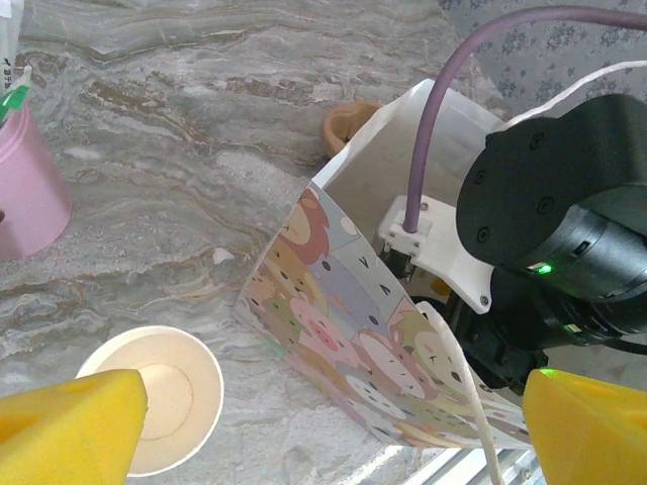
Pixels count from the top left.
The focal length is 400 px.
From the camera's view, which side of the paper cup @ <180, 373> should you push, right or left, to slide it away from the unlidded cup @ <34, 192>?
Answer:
left
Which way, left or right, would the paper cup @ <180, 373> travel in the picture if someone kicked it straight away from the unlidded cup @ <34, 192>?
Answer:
right
